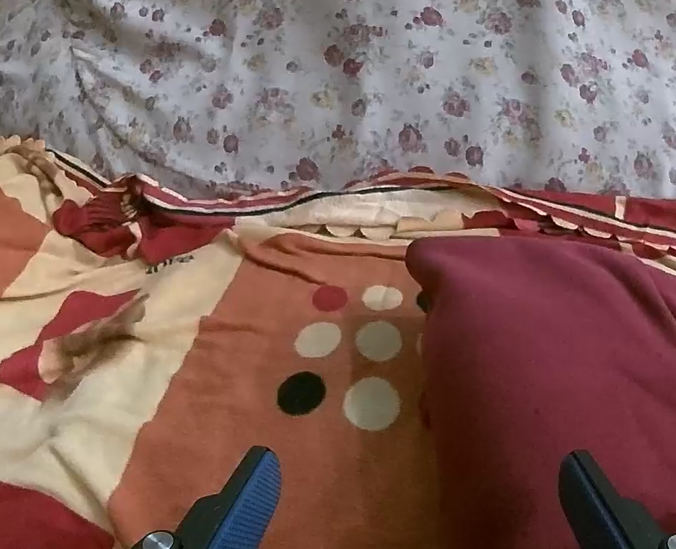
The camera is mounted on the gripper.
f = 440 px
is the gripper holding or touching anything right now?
it doesn't look like it's holding anything, the jaws are open and empty.
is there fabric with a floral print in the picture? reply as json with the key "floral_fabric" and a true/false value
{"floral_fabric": true}
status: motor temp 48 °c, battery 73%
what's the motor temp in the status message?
48 °c
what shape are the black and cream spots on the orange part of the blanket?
they're round, like circles or dots.
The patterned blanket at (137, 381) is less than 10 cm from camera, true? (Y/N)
N
